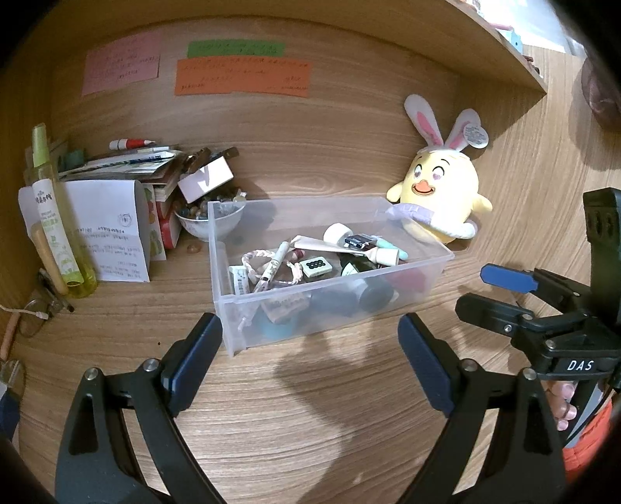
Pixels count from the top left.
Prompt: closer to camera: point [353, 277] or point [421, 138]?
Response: The nearer one is point [353, 277].

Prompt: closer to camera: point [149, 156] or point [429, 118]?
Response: The nearer one is point [149, 156].

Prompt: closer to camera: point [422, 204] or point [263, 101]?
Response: The nearer one is point [263, 101].

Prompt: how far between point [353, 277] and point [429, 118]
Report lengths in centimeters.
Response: About 35.3 centimetres, straight-line.

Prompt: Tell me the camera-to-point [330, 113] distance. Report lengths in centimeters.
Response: Roughly 34.2 centimetres.

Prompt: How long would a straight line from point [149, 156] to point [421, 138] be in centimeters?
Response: Looks like 46.6 centimetres.

